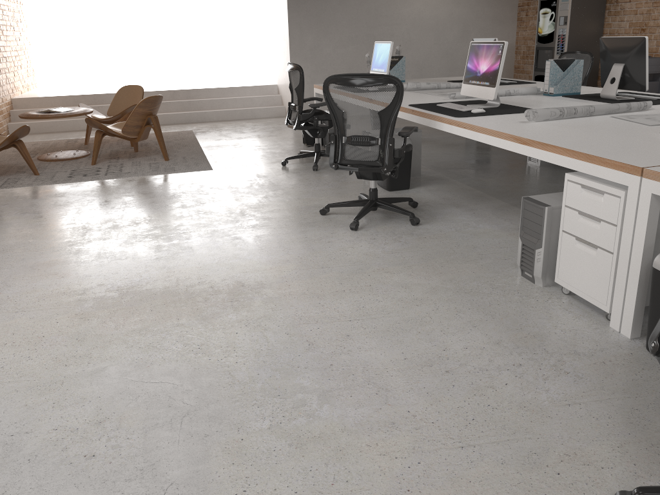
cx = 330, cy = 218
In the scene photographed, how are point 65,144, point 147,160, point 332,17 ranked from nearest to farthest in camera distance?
1. point 147,160
2. point 65,144
3. point 332,17

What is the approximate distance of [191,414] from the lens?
6.97 ft

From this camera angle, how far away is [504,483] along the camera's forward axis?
1757mm

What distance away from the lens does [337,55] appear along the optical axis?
958 centimetres

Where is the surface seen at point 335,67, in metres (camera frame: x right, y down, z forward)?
(0.09, -2.54, 9.63)

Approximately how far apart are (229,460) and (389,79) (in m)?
2.69

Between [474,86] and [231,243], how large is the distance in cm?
221

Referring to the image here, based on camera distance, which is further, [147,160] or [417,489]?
[147,160]

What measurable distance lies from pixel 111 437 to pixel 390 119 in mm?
2681

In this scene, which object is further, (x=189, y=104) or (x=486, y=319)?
(x=189, y=104)

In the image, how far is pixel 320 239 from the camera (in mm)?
3923

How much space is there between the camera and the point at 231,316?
9.41ft

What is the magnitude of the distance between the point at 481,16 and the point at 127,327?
919cm

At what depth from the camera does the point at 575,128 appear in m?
3.36

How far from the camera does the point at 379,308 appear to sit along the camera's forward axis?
2909 millimetres

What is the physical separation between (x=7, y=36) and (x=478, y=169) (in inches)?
325

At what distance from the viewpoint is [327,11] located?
9.33m

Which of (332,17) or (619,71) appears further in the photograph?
(332,17)

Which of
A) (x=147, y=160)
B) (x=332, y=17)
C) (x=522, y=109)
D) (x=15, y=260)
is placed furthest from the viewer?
(x=332, y=17)

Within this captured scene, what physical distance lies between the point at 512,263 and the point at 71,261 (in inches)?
109

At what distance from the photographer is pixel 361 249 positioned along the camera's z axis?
3712 mm

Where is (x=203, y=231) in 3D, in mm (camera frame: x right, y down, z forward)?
(-921, 95, 4152)

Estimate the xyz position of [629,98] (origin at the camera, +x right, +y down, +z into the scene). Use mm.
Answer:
(2407, -962, 4589)
